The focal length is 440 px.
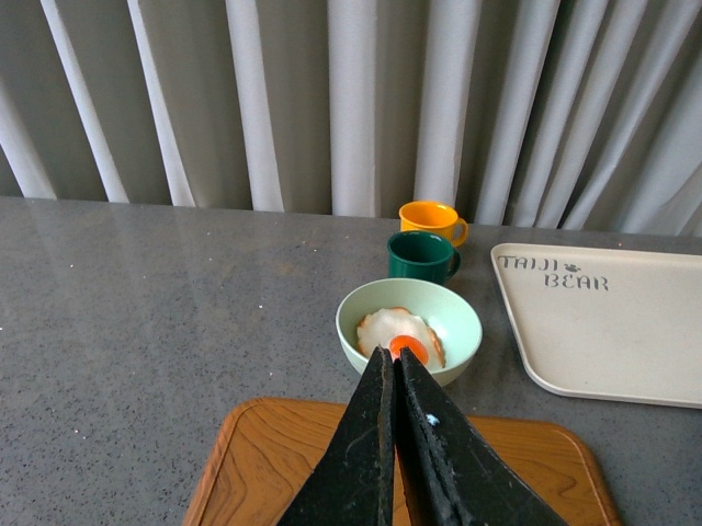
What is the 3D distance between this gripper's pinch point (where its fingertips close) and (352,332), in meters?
0.308

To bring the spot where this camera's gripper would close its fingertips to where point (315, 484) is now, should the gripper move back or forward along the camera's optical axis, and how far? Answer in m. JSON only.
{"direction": "back", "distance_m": 0.041}

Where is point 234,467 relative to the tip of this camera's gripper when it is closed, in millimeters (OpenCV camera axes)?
(-92, 120, 209)

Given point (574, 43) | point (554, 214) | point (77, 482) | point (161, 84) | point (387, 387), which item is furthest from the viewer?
point (554, 214)

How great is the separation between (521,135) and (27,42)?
700 millimetres

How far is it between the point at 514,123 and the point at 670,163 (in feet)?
0.722

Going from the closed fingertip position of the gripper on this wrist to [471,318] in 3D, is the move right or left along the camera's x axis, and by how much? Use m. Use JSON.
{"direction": "right", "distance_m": 0.101}

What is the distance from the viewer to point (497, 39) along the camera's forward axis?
547 mm

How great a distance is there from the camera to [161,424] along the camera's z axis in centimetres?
35.6

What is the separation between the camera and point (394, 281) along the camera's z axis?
44.4 centimetres

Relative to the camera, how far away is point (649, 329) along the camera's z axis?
46.5cm

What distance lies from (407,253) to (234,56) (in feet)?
1.131

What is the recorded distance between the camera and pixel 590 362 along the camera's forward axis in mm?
423

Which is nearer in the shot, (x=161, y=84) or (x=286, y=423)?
(x=286, y=423)

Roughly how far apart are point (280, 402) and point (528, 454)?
19.5cm

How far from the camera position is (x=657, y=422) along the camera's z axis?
0.364 metres

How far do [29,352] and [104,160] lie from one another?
0.358 metres

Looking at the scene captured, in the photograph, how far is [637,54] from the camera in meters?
0.523

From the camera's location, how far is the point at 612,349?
438mm

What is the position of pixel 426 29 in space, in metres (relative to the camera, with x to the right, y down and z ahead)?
(0.095, -0.301, 0.545)

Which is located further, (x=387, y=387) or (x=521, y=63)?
(x=521, y=63)

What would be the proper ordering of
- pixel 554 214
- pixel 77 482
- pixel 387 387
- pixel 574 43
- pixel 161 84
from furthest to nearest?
pixel 554 214 > pixel 161 84 > pixel 574 43 > pixel 77 482 > pixel 387 387

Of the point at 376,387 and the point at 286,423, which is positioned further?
the point at 286,423

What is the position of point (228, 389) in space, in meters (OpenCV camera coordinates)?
(-0.108, 0.107, 0.389)

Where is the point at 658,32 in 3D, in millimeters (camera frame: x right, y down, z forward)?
(358, -275, 504)

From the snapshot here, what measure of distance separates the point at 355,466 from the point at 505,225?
0.654 metres

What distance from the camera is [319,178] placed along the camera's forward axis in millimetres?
703
